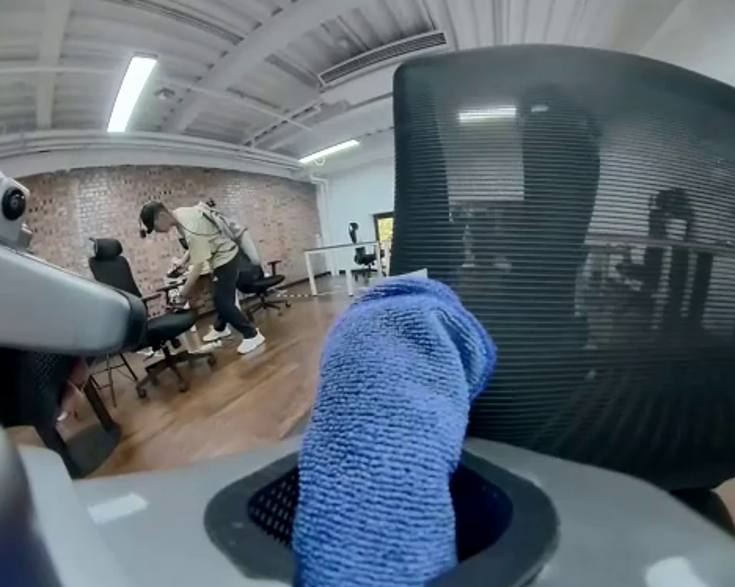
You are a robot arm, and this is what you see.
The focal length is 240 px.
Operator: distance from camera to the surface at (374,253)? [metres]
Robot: 4.866 m
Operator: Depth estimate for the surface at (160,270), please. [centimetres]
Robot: 274.8 cm
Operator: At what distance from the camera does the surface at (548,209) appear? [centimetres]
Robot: 13.7 cm
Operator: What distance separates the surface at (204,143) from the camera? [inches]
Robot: 110.7 in
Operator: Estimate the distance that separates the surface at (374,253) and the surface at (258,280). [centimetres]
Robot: 252.2 cm
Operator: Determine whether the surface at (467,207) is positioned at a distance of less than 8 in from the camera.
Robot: yes
